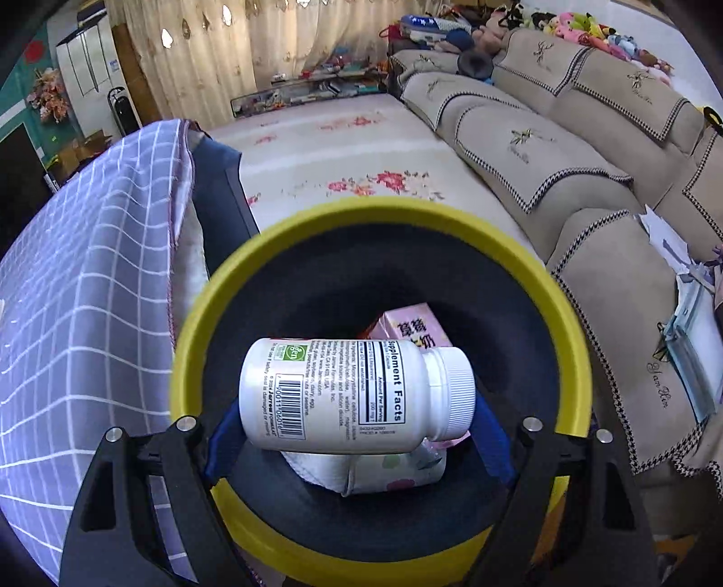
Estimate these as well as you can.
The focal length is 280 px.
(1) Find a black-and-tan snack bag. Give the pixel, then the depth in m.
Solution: I can't tell, because I don't see any black-and-tan snack bag.
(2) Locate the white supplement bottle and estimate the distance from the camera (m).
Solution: (353,398), 0.083 meters
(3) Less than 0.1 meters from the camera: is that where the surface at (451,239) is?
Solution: nope
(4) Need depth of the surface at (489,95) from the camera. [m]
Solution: 0.991 meters
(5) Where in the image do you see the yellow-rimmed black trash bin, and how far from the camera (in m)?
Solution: (217,289), 0.153 meters
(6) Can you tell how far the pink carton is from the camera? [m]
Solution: 0.227 meters
